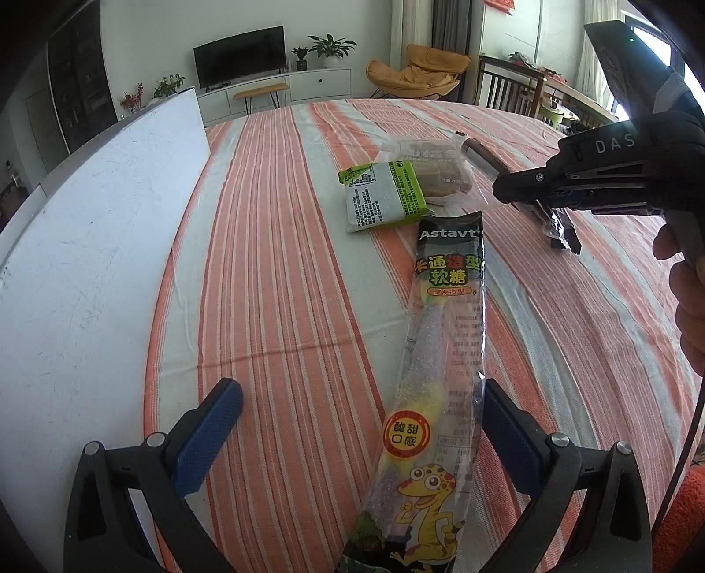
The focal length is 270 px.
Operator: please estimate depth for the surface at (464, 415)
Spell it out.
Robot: nine centimetres
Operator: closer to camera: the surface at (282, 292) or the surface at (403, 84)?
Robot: the surface at (282, 292)
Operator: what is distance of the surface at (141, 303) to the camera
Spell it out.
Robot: thirteen centimetres
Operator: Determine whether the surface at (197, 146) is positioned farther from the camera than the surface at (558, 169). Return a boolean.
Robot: true
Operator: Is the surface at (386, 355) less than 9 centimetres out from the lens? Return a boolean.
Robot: false
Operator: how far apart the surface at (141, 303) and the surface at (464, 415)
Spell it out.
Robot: eighteen centimetres
